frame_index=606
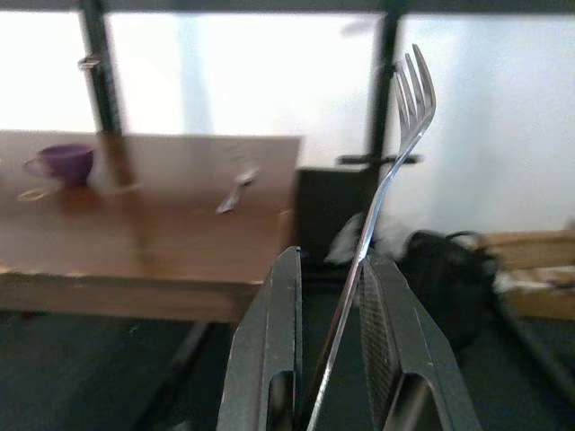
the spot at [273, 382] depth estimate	6.4 cm
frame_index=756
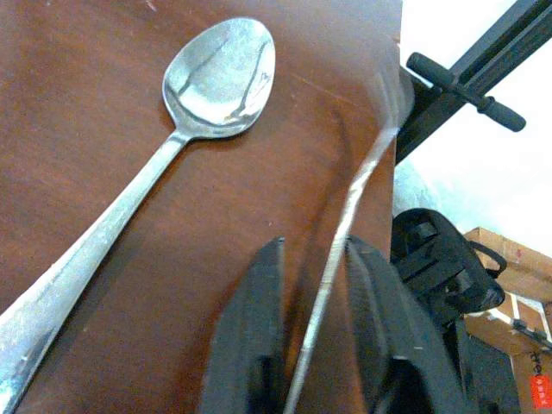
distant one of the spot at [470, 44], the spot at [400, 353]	the spot at [470, 44]
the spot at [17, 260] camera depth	8.9 cm
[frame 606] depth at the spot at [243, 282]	39.8 cm
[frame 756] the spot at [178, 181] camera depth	11.6 cm
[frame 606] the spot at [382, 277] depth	8.7 cm
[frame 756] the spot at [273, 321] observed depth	7.0 cm
